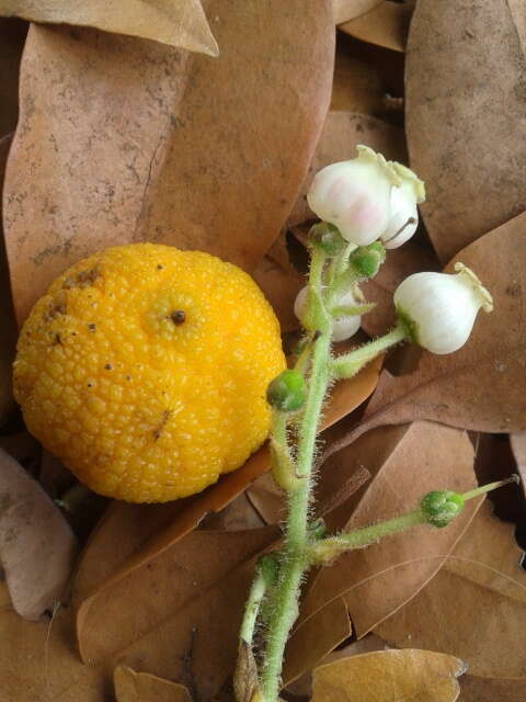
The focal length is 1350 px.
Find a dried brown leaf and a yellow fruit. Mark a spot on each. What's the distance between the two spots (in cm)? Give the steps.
Dried brown leaf: at (184, 514), depth ≈ 10.0 cm
Yellow fruit: at (148, 371), depth ≈ 9.2 cm
Gap in the image plane ≈ 1.1 cm
Depth gap = 10.0 − 9.2 = 0.8 cm
Distance = √(gap in the image plane² + depth gap²) = √(1.1² + 0.8²) = 1.4 cm
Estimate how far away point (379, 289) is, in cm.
10.6
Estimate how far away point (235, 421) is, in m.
0.10
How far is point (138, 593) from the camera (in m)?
0.10
